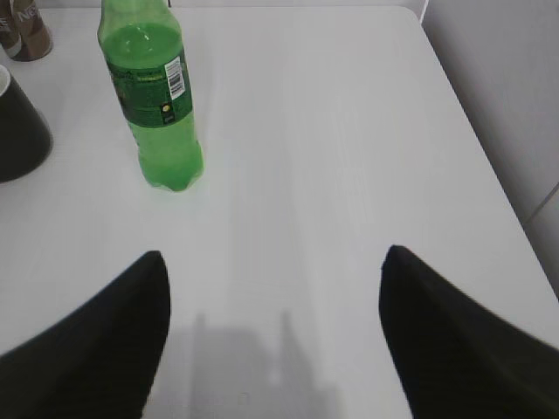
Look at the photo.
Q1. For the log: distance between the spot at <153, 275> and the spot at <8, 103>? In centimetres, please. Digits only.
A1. 35.5

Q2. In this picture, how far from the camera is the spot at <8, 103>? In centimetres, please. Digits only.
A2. 37.7

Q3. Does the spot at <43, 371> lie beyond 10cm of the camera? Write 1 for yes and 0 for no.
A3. 0

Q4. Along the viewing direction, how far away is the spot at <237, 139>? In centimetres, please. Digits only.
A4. 46.3

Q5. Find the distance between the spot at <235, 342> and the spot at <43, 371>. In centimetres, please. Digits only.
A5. 28.3

